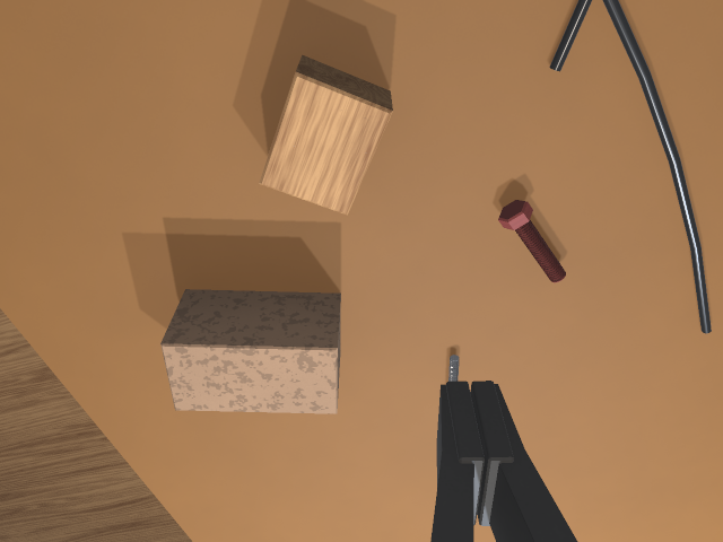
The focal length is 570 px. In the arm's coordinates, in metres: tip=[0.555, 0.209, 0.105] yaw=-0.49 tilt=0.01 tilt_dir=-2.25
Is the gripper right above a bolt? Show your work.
Bolt: at (531, 237)
Spot straight below the gripper: (426, 209)
Error right in the image ≈ 0.045 m
Error up in the image ≈ -0.009 m
Image right, in the arm's axes = (cos(yaw), sin(yaw)) = (cos(-0.49), sin(-0.49)) = (0.882, -0.471)
Image up, in the arm's axes = (-sin(yaw), cos(yaw)) = (0.471, 0.882)
Move = error right × image right + error up × image up = 0.045 × (0.882, -0.471) + (-0.009) × (0.471, 0.882) = (0.035, -0.029) m
Goal = tip + move = (0.555, 0.209) + (0.035, -0.029) = (0.590, 0.180) m
Length of the move = √(0.035² + (-0.029)²) = 0.045 m
Lined up (within 0.02 m)? 0.045 ≥ 0.02, so no
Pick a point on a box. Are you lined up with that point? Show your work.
Box: at (254, 351)
Spot straight below the gripper: (426, 209)
Error right in the image ≈ -0.075 m
Error up in the image ≈ -0.044 m
Image right, in the arm's axes = (cos(yaw), sin(yaw)) = (cos(-0.49), sin(-0.49)) = (0.882, -0.471)
Image up, in the arm's axes = (-sin(yaw), cos(yaw)) = (0.471, 0.882)
Move = error right × image right + error up × image up = -0.075 × (0.882, -0.471) + (-0.044) × (0.471, 0.882) = (-0.087, -0.003) m
Goal = tip + move = (0.555, 0.209) + (-0.087, -0.003) = (0.468, 0.206) m
Length of the move = √((-0.087)² + (-0.003)²) = 0.087 m
Lined up (within 0.02 m)? 0.087 ≥ 0.02, so no
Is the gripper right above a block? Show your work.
Block: at (327, 136)
Spot straight below the gripper: (426, 209)
Error right in the image ≈ -0.040 m
Error up in the image ≈ 0.043 m
Image right, in the arm's axes = (cos(yaw), sin(yaw)) = (cos(-0.49), sin(-0.49)) = (0.882, -0.471)
Image up, in the arm's axes = (-sin(yaw), cos(yaw)) = (0.471, 0.882)
Move = error right × image right + error up × image up = -0.040 × (0.882, -0.471) + 0.043 × (0.471, 0.882) = (-0.015, 0.057) m
Goal = tip + move = (0.555, 0.209) + (-0.015, 0.057) = (0.540, 0.266) m
Length of the move = √((-0.015)² + 0.057²) = 0.059 m
Lined up (within 0.02 m)? 0.059 ≥ 0.02, so no
